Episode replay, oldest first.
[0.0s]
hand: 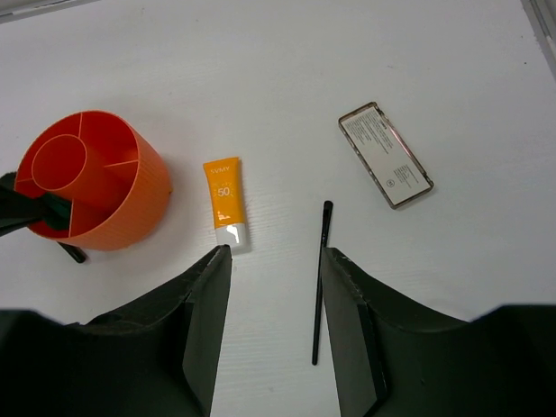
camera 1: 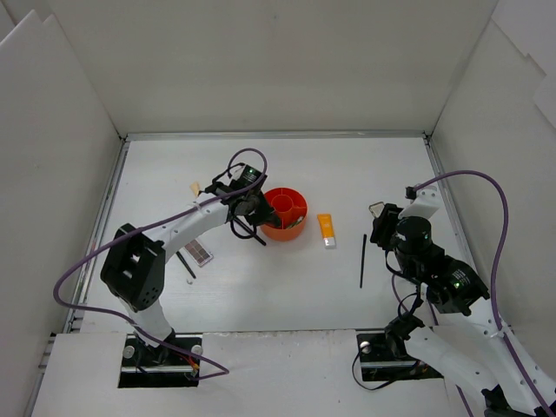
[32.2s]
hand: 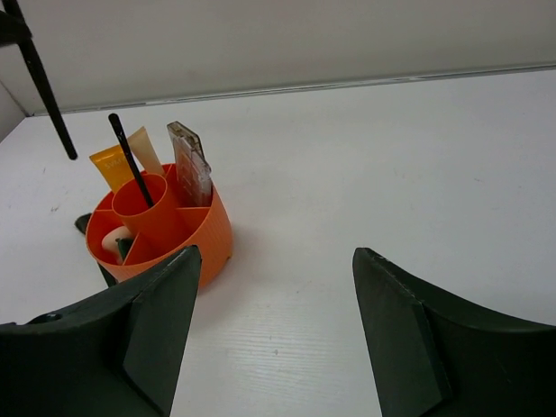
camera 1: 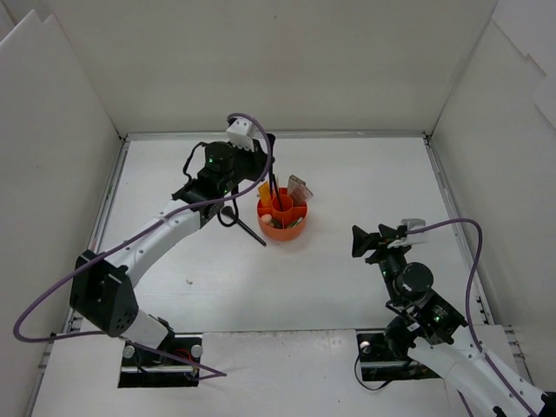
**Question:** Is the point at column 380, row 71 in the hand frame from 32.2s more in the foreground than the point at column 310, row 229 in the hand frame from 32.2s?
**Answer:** no

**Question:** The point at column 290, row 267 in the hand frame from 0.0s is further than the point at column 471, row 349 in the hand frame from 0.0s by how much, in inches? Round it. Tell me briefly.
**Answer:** Something like 14 inches.

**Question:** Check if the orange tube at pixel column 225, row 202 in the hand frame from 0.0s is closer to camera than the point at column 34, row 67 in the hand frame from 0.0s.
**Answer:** yes

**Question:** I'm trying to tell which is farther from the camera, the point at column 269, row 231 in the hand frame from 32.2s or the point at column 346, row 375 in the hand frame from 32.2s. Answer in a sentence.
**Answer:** That's the point at column 269, row 231 in the hand frame from 32.2s.

